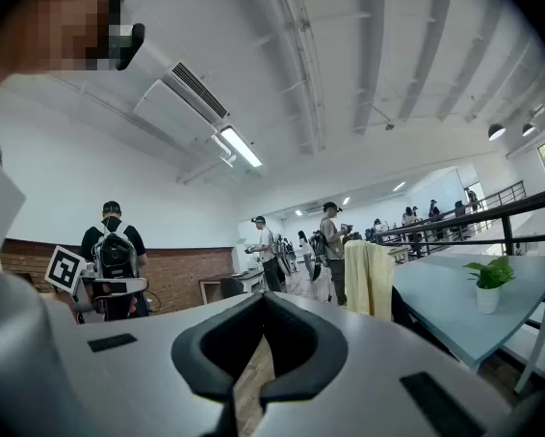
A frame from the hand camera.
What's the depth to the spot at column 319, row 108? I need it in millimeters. 2304 mm
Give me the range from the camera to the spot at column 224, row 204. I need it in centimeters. 394.9 cm
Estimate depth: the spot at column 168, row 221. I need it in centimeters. 229.2 cm
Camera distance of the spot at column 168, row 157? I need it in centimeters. 236.1 cm
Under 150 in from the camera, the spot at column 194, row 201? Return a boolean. True
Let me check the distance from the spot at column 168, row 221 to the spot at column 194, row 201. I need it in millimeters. 827 mm
